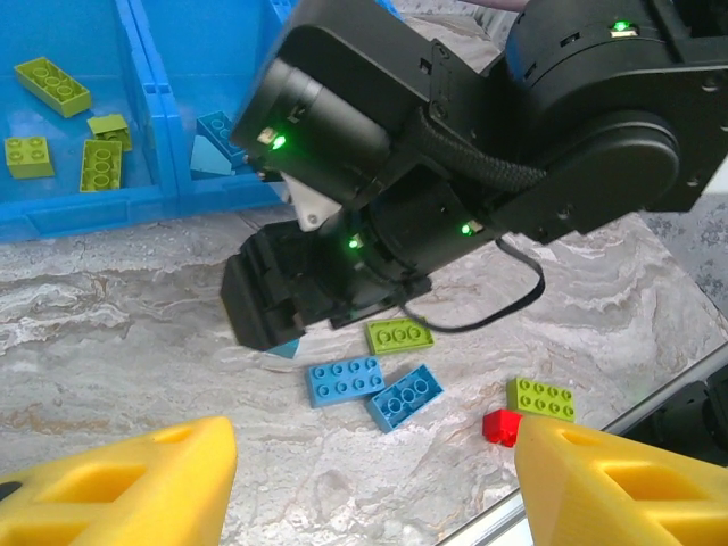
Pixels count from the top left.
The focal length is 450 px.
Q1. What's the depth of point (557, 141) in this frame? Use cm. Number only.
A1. 14.3

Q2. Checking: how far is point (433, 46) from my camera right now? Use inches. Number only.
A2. 6.9

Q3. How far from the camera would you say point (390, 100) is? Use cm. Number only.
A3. 15.3

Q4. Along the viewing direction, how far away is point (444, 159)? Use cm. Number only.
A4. 16.0

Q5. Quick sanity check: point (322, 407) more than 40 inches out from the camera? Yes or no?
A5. No

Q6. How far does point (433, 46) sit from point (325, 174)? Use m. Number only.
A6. 0.067

